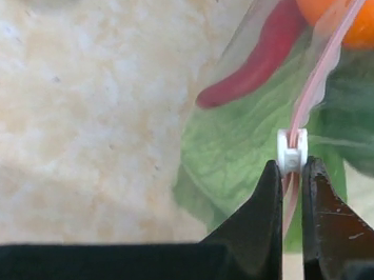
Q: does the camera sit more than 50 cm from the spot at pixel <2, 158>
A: no
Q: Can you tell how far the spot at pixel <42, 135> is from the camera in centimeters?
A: 38.1 cm
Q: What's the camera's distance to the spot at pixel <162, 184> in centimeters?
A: 36.6 cm
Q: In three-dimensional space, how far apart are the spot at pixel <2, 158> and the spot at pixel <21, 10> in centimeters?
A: 11.6 cm
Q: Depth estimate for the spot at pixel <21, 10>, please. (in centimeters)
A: 39.3 cm
